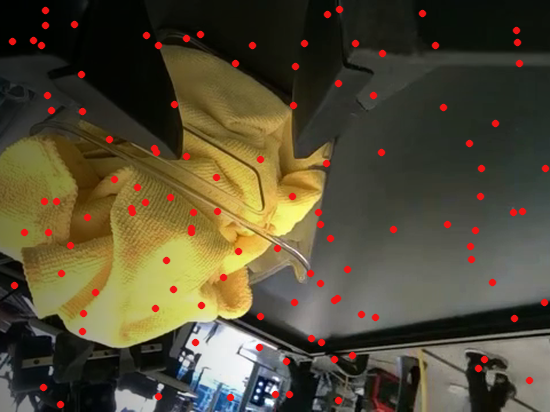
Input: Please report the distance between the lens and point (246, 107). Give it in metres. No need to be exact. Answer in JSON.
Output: {"result_m": 0.23}
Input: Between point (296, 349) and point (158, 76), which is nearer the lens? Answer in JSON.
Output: {"result": "point (158, 76)"}
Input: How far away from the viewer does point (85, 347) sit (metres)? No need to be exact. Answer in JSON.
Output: {"result_m": 0.44}
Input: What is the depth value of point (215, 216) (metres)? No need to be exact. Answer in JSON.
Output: {"result_m": 0.22}
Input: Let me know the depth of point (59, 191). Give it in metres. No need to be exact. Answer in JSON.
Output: {"result_m": 0.19}
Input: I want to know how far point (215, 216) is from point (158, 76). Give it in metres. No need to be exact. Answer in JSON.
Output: {"result_m": 0.13}
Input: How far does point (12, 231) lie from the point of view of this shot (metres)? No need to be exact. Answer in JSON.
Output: {"result_m": 0.20}
